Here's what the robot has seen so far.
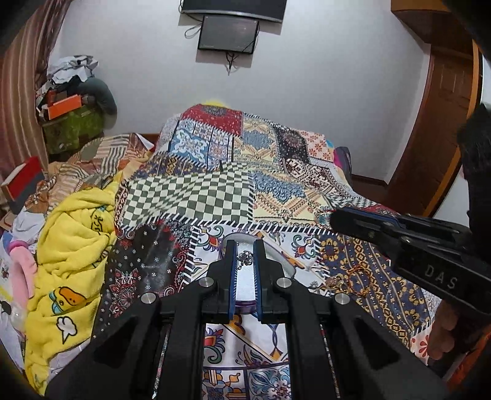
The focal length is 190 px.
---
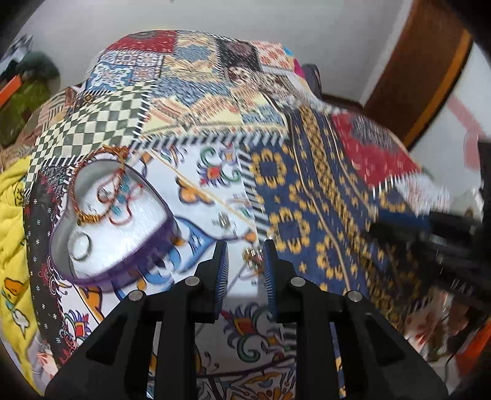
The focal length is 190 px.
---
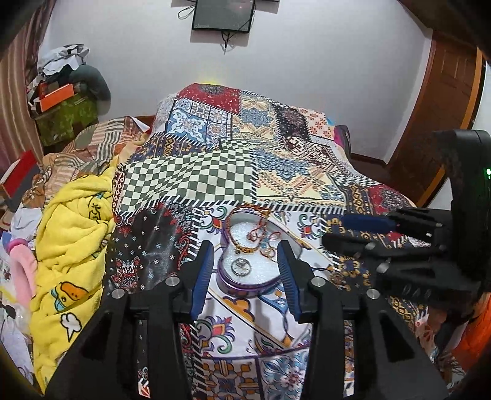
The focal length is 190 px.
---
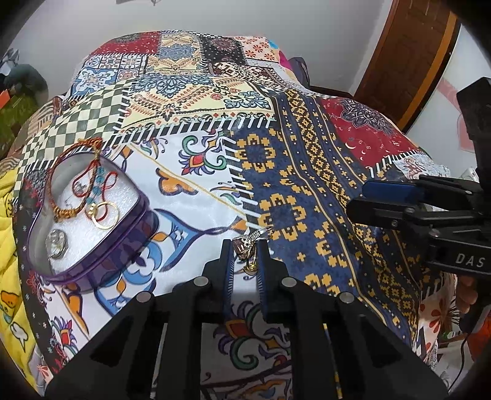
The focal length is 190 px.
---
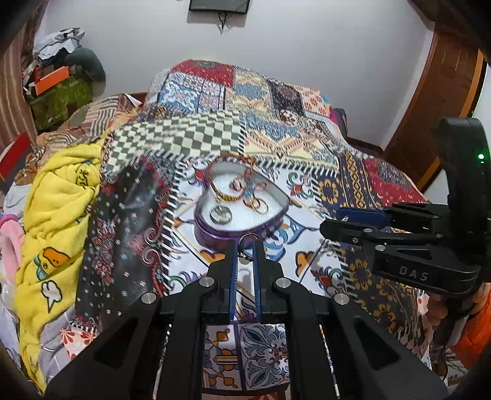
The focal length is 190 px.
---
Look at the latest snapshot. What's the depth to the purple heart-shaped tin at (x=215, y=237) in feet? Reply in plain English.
Depth: 0.5 ft.
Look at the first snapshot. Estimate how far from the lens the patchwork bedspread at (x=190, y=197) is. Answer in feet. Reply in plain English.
Maybe 1.0 ft.
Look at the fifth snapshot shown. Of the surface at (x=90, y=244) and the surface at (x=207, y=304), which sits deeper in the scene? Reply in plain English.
The surface at (x=90, y=244) is deeper.
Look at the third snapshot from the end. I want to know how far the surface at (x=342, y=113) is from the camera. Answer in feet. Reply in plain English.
It's about 4.8 ft away.
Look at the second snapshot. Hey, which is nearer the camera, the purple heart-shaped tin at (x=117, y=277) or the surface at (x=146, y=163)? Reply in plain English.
The purple heart-shaped tin at (x=117, y=277) sits closer.
